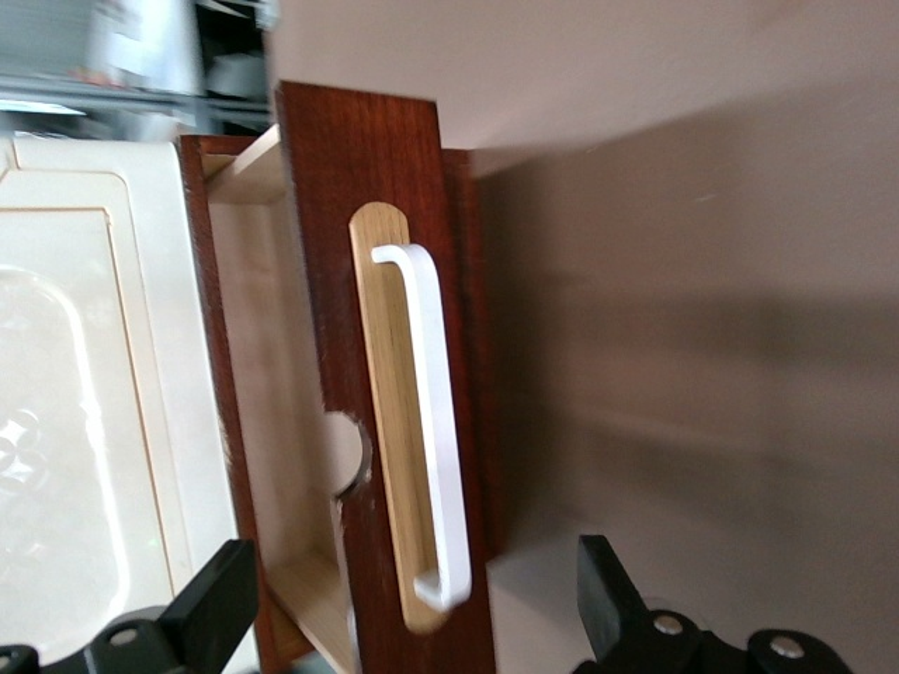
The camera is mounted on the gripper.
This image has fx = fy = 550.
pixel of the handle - (429, 420)
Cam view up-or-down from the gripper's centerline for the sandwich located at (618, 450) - Not in frame
